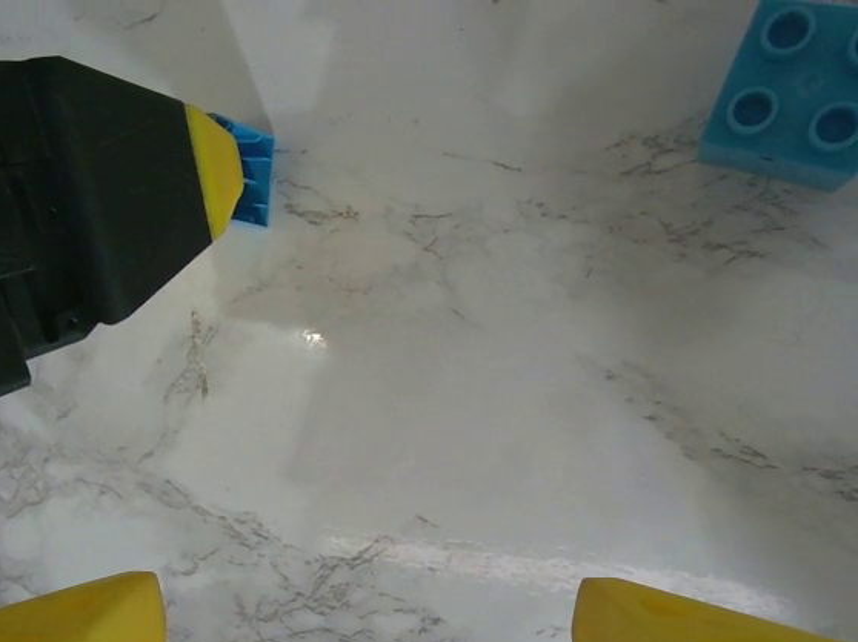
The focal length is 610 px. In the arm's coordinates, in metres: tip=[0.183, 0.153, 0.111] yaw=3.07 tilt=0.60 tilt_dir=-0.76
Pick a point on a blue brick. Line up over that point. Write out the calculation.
Blue brick: pixel (254, 145)
Where the gripper would land: (527, 474)
Offset right in the picture ≈ -0.091 m
Offset up in the picture ≈ 0.107 m
Picture right, in the arm's axes = (cos(yaw), sin(yaw)) = (cos(3.07), sin(3.07)) = (-0.997, 0.072)
Picture up, in the arm's axes = (-sin(yaw), cos(yaw)) = (-0.072, -0.997)
Move = offset right × picture right + offset up × picture up = -0.091 × (-0.997, 0.072) + 0.107 × (-0.072, -0.997) = (0.083, -0.113) m
New position = tip + move = (0.183, 0.153) + (0.083, -0.113) = (0.266, 0.040) m
Distance to move = √(0.083² + (-0.113)²) = 0.140 m
Already lined up (within 0.02 m)? 0.140 ≥ 0.02, so no
